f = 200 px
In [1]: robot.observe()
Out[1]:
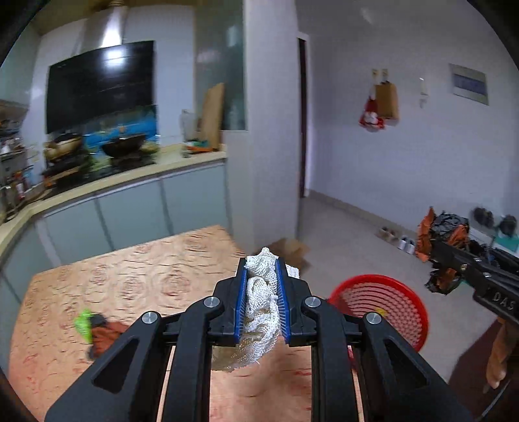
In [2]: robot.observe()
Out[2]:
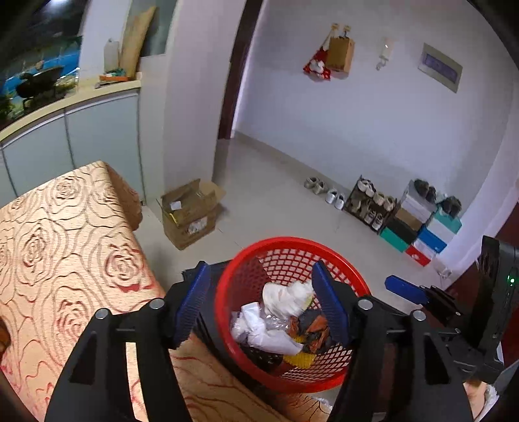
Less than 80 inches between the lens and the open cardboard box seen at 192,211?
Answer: Yes
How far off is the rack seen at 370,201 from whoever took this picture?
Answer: 56.8 inches
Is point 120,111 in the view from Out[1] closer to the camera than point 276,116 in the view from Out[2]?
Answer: Yes
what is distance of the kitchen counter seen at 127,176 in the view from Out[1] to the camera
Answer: 31.9 inches
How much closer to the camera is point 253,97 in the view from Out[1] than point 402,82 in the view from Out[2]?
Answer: 9.3 inches
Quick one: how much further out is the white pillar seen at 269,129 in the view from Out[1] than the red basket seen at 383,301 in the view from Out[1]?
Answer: 21.5 inches
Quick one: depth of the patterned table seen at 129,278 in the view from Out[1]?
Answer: 13.5 inches
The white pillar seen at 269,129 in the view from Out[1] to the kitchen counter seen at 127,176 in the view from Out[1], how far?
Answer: 28.6 inches
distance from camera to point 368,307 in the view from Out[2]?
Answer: 2.6 inches
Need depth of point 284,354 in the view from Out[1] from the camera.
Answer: 8.7 inches
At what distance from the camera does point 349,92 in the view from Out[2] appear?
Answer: 52.6 inches
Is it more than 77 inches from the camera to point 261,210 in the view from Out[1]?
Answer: No
